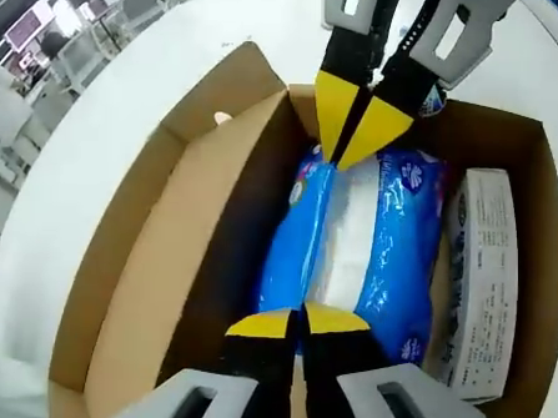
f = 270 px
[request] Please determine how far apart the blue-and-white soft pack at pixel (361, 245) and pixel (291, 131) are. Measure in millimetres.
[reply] Approx. 76 mm.
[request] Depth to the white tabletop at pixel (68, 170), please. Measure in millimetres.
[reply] Approx. 379 mm.
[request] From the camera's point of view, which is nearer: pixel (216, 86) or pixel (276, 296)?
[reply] Pixel (276, 296).
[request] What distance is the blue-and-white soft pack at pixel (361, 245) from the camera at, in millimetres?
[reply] Approx. 121 mm.
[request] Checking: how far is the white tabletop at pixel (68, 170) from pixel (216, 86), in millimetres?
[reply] Approx. 414 mm.
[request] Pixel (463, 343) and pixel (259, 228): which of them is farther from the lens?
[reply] Pixel (259, 228).
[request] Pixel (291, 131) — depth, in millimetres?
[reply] Approx. 150 mm.
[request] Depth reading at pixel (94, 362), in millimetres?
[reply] Approx. 163 mm.
